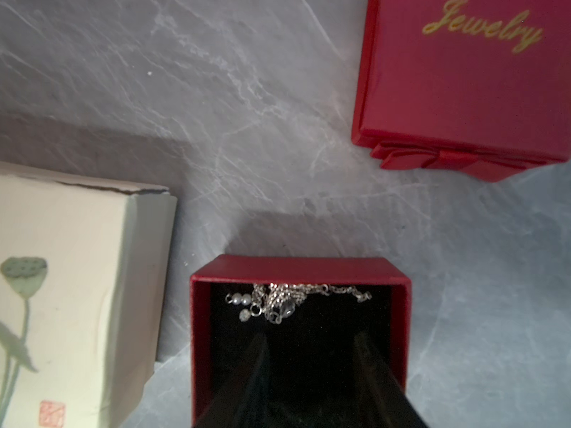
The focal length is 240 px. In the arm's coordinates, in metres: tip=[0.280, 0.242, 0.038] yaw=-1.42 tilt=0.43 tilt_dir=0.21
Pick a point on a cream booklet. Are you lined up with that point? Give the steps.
Cream booklet: at (74, 237)
Spot straight below the gripper: (313, 332)
Offset right in the picture ≈ -0.082 m
Offset up in the picture ≈ 0.042 m
Picture right, in the arm's axes = (cos(yaw), sin(yaw)) = (cos(-1.42), sin(-1.42)) = (0.150, -0.989)
Picture up, in the arm's axes = (-sin(yaw), cos(yaw)) = (0.989, 0.150)
Move = offset right · picture right + offset up · picture up = -0.082 · (0.150, -0.989) + 0.042 · (0.989, 0.150) = (0.029, 0.087) m
Target = tip + move = (0.280, 0.242) + (0.029, 0.087) = (0.309, 0.329) m
Distance to move = √(0.029² + 0.087²) = 0.092 m
Lined up (within 0.02 m)? 0.092 ≥ 0.02, so no
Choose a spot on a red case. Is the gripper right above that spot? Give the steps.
Red case: at (236, 269)
Spot straight below the gripper: (313, 332)
Offset right in the picture ≈ -0.031 m
Offset up in the picture ≈ 0.028 m
Picture right, in the arm's axes = (cos(yaw), sin(yaw)) = (cos(-1.42), sin(-1.42)) = (0.150, -0.989)
Picture up, in the arm's axes = (-sin(yaw), cos(yaw)) = (0.989, 0.150)
Move = offset right · picture right + offset up · picture up = -0.031 · (0.150, -0.989) + 0.028 · (0.989, 0.150) = (0.023, 0.035) m
Target = tip + move = (0.280, 0.242) + (0.023, 0.035) = (0.303, 0.277) m
Distance to move = √(0.023² + 0.035²) = 0.042 m
Lined up (within 0.02 m)? 0.042 ≥ 0.02, so no
